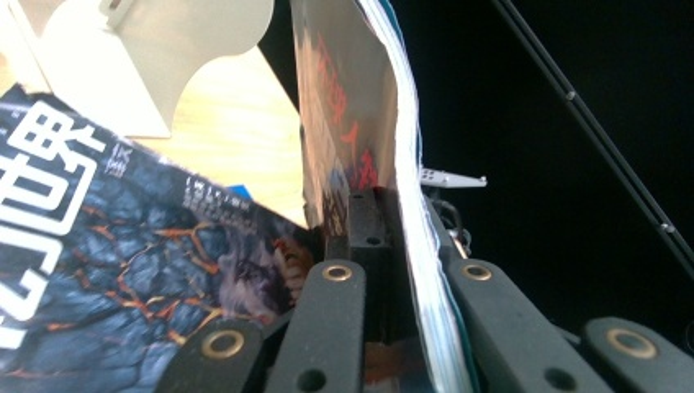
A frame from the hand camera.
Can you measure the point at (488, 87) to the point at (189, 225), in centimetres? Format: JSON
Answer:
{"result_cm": 107}
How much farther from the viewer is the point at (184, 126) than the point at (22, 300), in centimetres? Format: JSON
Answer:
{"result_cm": 22}
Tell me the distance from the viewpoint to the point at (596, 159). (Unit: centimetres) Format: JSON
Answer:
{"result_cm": 101}
